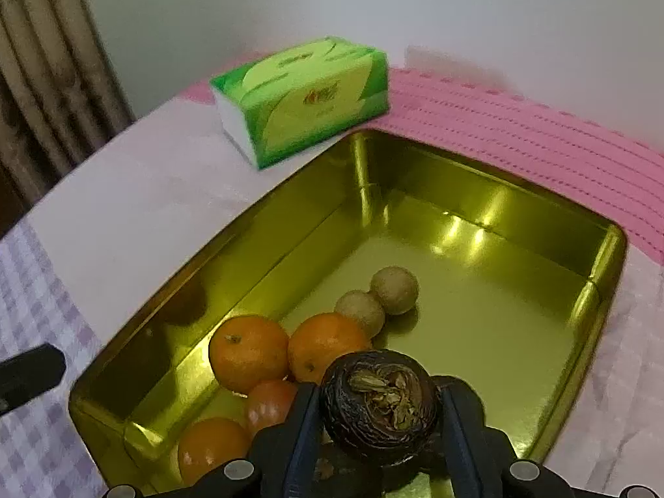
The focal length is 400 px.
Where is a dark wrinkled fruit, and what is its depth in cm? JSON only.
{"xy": [379, 396], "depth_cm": 10.9}
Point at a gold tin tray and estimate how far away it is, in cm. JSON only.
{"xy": [516, 270], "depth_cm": 22.4}
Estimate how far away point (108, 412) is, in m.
0.165
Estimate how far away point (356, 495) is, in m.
0.132
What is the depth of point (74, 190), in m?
0.340
